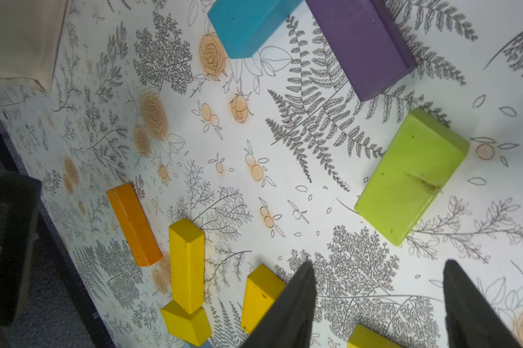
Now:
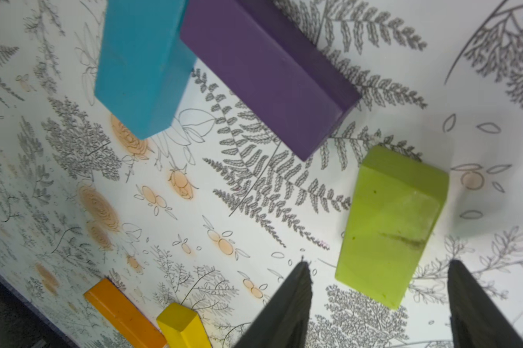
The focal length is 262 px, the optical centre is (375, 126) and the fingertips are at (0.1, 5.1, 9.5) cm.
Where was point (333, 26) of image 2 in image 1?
[412, 8]
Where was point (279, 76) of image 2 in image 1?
[366, 30]
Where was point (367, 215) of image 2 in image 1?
[399, 155]
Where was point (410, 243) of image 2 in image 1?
[427, 186]
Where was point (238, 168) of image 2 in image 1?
[295, 104]
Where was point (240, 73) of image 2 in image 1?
[337, 23]
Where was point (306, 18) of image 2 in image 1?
out of view
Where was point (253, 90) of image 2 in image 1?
[342, 37]
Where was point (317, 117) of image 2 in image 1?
[385, 69]
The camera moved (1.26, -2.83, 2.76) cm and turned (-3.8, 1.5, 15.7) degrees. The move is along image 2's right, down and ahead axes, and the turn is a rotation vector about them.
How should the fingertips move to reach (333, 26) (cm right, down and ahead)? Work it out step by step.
Match in image 1: (412, 8)
Lens distortion: small, but non-square pixels can throw off triangulation
Depth by eye ~ 8.8 cm
Right of the camera ~ -1.4 cm
Down from the camera ~ -3.1 cm
Offset = (right, down, depth) - fingertips = (-1.4, -3.1, 8.8) - (0.1, 5.1, 9.5) = (-1.5, -8.2, -0.7) cm
If I closed now, would that point be between the fingertips? no
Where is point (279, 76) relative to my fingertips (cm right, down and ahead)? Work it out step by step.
Match in image 1: (366, 30)
Lens distortion: small, but non-square pixels can throw off triangulation
Depth by eye ~ 8.3 cm
Right of the camera = (x - centre x) * depth / focal length = (279 - 375) * 8.3 / 262 = -3.0 cm
Down from the camera = (y - centre y) * depth / focal length = (76 - 126) * 8.3 / 262 = -1.6 cm
Offset = (right, down, depth) - fingertips = (-3.0, -1.6, 8.3) - (0.1, 5.1, 9.5) = (-3.1, -6.7, -1.2) cm
If I closed now, would that point be between the fingertips? no
